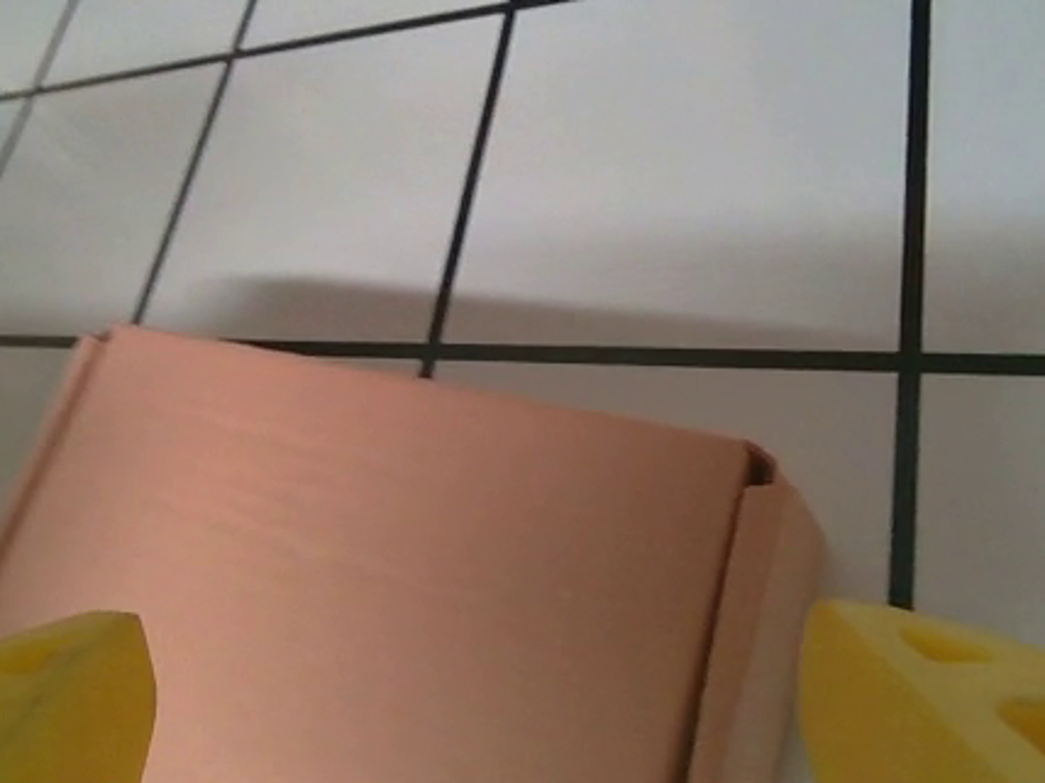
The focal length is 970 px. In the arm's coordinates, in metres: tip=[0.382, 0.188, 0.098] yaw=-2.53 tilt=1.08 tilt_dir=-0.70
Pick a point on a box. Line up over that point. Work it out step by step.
Box: pixel (470, 632)
Spot straight below the gripper: (627, 723)
Gap right in the image ≈ -0.023 m
Gap up in the image ≈ 0.015 m
Image right, in the arm's axes = (cos(yaw), sin(yaw)) = (cos(-2.53), sin(-2.53)) = (-0.819, -0.574)
Image up, in the arm's axes = (-sin(yaw), cos(yaw)) = (0.574, -0.819)
Move = gap right × image right + gap up × image up = -0.023 × (-0.819, -0.574) + 0.015 × (0.574, -0.819) = (0.027, 0.001) m
Goal = tip + move = (0.382, 0.188) + (0.027, 0.001) = (0.409, 0.189) m
Length of the move = √(0.027² + 0.001²) = 0.027 m
Lined up before the move (within 0.02 m)? 0.027 ≥ 0.02, so no
